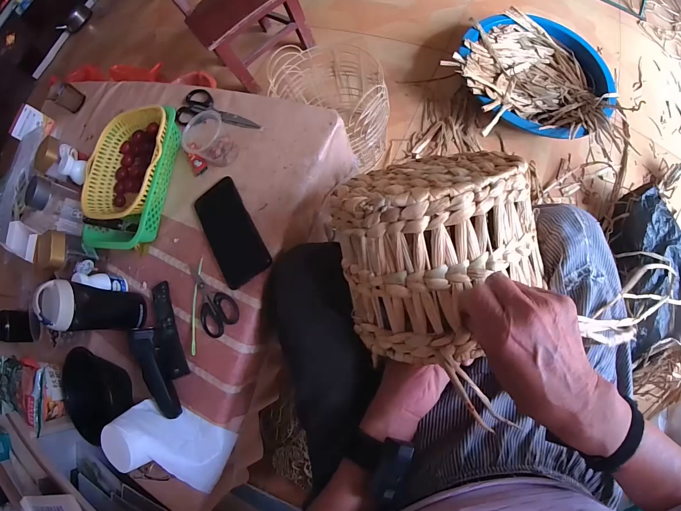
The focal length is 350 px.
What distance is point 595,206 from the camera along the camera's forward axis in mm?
760

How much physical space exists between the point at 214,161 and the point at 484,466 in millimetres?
554

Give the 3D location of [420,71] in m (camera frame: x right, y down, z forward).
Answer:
(0.222, -0.565, 0.946)

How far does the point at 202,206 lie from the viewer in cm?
51.3

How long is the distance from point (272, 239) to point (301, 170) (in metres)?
0.11

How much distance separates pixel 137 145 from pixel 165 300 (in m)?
0.30

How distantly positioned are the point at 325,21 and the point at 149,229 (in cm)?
107.7

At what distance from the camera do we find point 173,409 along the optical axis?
1.493ft

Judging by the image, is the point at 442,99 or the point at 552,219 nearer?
the point at 552,219

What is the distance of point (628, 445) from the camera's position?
0.611 feet

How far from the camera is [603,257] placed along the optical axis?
353 millimetres

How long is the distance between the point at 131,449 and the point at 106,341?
0.26 meters

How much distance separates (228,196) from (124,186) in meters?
0.24

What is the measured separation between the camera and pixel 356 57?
743 mm

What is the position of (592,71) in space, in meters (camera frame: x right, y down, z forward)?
(0.718, -0.573, 0.741)

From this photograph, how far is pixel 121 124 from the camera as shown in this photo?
526 mm

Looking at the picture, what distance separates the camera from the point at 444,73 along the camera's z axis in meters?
0.93

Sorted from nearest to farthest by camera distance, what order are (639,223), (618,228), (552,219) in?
(552,219) < (639,223) < (618,228)

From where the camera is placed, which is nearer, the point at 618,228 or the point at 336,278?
the point at 336,278

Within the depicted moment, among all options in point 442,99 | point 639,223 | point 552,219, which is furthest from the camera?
point 442,99

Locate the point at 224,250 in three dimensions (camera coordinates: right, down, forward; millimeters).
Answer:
(-170, -9, 492)

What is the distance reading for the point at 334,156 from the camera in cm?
52.7

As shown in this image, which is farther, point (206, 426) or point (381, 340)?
point (206, 426)
